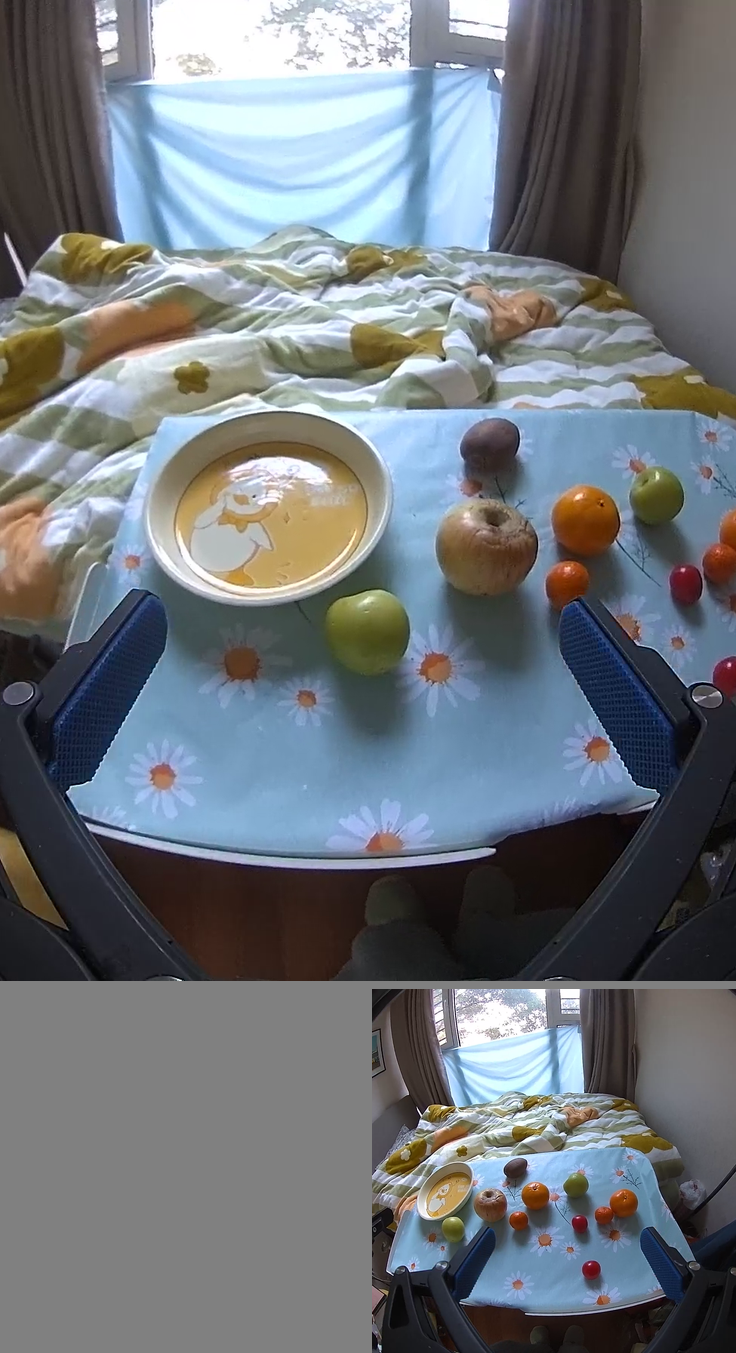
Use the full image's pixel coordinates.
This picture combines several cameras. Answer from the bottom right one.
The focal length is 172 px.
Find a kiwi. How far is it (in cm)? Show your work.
Location: (515, 1167)
Edge pixels: (505, 1175), (526, 1161)
Size in the image = sqrt((526 - 505)**2 + (1175 - 1161)**2) = 25 px
Real size ~ 6.5 cm
Distance from the camera = focal length * real size / size in the image = 172 * 6.5 / 25 = 44.7 cm
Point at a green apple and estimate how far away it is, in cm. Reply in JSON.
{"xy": [453, 1229], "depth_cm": 28.6}
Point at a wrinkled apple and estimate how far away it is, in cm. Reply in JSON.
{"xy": [490, 1204], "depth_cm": 30.6}
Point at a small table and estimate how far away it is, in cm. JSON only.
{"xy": [566, 1311], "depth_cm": 22.0}
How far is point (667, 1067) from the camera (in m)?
0.746
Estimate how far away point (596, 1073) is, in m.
1.241
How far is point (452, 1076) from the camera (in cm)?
116.8
